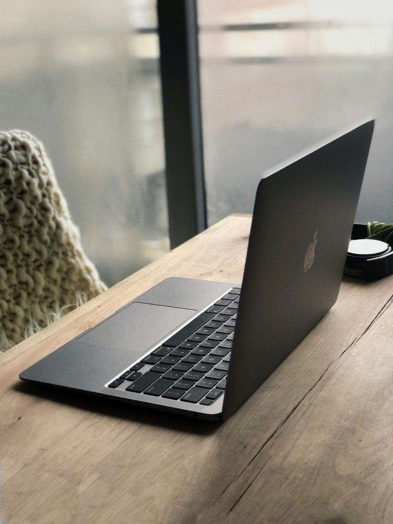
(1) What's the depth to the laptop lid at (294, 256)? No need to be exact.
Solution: 0.81 m
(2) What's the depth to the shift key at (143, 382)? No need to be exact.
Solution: 0.83 m
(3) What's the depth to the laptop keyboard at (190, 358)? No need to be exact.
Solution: 0.86 m
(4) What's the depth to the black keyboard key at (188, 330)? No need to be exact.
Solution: 0.93 m
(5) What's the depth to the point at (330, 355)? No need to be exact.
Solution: 0.90 m
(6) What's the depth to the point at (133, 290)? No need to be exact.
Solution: 1.09 m
